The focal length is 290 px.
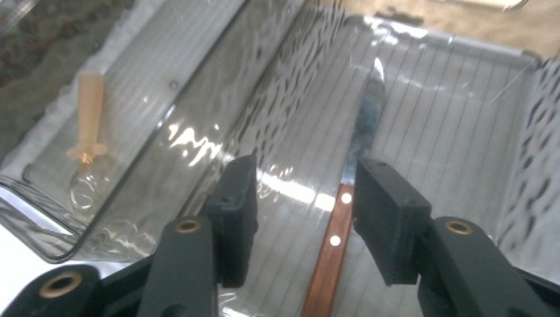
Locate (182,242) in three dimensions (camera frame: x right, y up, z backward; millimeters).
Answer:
(-22, -19, -65)

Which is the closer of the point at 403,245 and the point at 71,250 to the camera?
the point at 403,245

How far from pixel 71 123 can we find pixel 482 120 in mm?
328

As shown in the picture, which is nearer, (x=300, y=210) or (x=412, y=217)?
(x=412, y=217)

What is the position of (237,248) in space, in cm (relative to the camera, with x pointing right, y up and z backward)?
(-1.1, -2.3, -7.5)

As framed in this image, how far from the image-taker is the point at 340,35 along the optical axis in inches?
9.64

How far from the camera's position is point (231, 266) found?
0.247 ft

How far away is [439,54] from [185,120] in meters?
0.200

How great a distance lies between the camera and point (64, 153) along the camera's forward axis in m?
0.238

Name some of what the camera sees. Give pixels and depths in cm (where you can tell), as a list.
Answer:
- wood-handled knife [350,192]
- pale-handled spoon [89,132]: 22.5 cm

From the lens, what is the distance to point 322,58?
23.2 cm

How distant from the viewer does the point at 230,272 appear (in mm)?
76

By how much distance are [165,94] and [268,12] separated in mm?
113

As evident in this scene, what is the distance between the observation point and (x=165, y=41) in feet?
0.884

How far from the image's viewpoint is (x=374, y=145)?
20.4cm

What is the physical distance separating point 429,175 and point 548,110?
0.076 meters

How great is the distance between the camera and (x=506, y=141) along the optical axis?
19.3 centimetres

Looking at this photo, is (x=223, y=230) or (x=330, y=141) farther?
(x=330, y=141)
